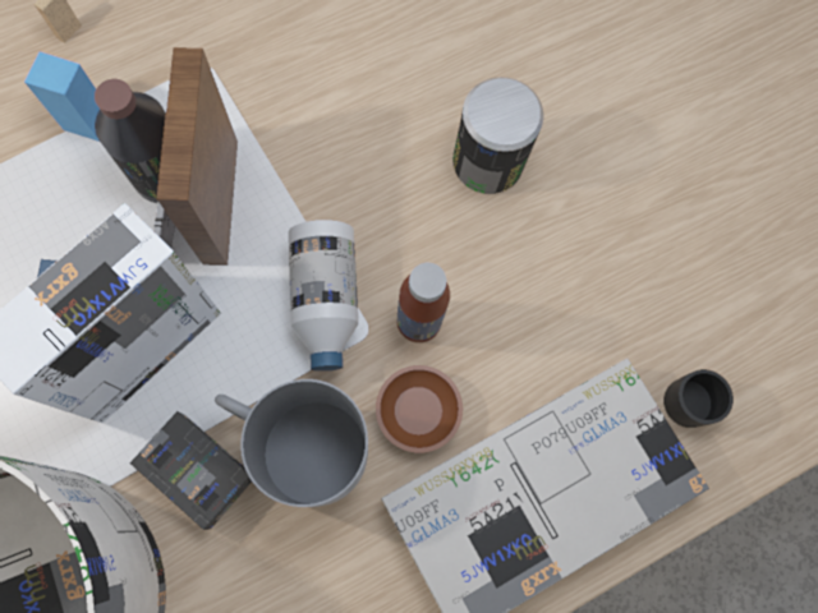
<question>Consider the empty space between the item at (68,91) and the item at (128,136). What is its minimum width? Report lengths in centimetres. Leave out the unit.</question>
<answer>4</answer>
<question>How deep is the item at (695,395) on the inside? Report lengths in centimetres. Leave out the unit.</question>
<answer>4</answer>
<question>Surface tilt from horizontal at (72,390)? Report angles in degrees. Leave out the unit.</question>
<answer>90</answer>
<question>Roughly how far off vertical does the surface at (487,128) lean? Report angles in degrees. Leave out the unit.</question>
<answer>90</answer>
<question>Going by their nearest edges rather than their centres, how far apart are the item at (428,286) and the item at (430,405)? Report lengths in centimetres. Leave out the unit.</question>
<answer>3</answer>
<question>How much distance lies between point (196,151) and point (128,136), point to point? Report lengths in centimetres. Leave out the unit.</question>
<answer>8</answer>
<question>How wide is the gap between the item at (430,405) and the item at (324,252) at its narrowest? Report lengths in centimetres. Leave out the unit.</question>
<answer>4</answer>
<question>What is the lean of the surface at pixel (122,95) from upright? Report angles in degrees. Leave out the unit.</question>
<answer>90</answer>
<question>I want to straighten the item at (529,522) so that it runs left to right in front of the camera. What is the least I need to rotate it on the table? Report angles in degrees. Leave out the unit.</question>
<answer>29</answer>
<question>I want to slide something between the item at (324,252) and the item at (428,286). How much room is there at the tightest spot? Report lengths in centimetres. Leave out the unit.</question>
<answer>4</answer>
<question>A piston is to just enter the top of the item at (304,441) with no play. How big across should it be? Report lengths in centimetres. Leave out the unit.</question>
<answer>10</answer>
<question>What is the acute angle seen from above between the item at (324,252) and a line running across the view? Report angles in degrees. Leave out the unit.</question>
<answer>86</answer>
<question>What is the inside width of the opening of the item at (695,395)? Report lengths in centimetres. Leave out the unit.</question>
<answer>4</answer>
